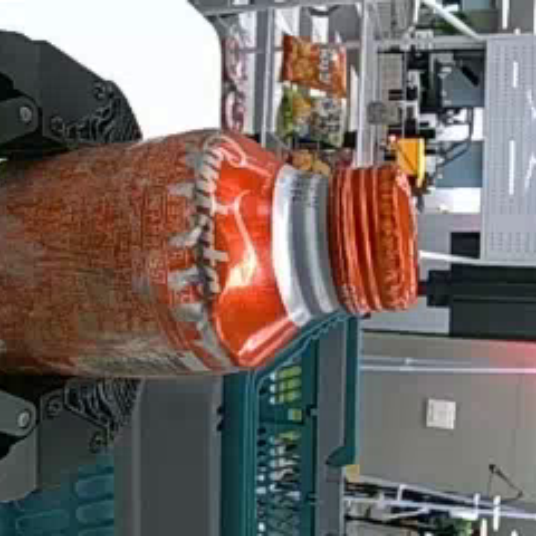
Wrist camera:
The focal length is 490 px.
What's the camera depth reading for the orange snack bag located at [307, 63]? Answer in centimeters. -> 148.5
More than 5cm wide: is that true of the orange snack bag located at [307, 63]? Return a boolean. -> True
